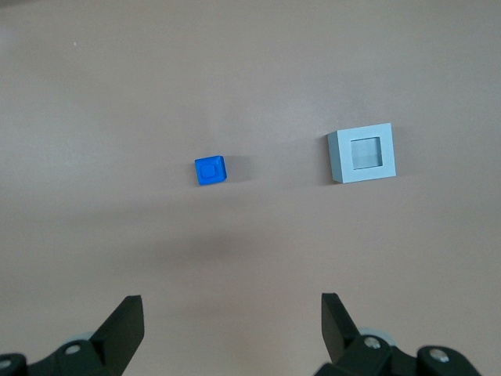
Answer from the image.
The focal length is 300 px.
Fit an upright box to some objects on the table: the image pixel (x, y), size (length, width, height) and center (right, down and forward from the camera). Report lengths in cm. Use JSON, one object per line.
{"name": "light blue square block", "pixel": [365, 153], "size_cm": [10.1, 9.0, 7.9], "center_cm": [19.5, -6.2, 54.7]}

